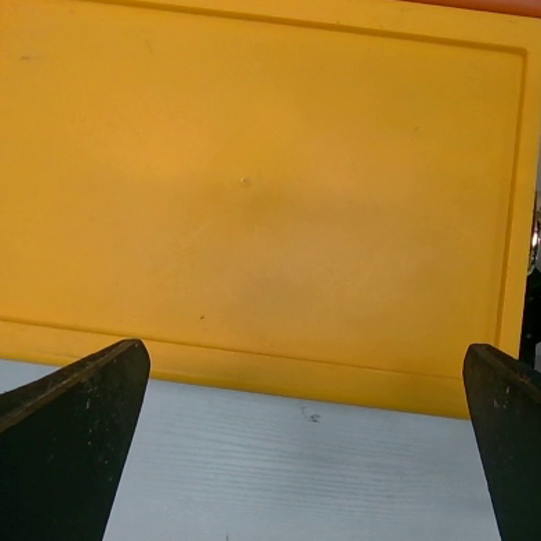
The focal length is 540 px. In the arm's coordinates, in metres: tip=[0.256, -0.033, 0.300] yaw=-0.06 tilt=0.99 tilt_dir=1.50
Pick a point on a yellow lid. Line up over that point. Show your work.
Yellow lid: at (249, 185)
Going straight down, the gripper lands at: (310, 350)
Offset right in the picture ≈ -0.025 m
Offset up in the picture ≈ 0.065 m
Picture right, in the arm's axes = (cos(yaw), sin(yaw)) = (cos(-0.06), sin(-0.06)) = (0.998, -0.060)
Picture up, in the arm's axes = (-sin(yaw), cos(yaw)) = (0.060, 0.998)
Move = offset right * picture right + offset up * picture up = -0.025 * (0.998, -0.060) + 0.065 * (0.060, 0.998) = (-0.021, 0.066) m
Target = tip + move = (0.256, -0.033) + (-0.021, 0.066) = (0.235, 0.033) m
Length of the move = sqrt((-0.021)^2 + 0.066^2) = 0.069 m
Lined up already (within 0.02 m)? 0.069 >= 0.02, so no
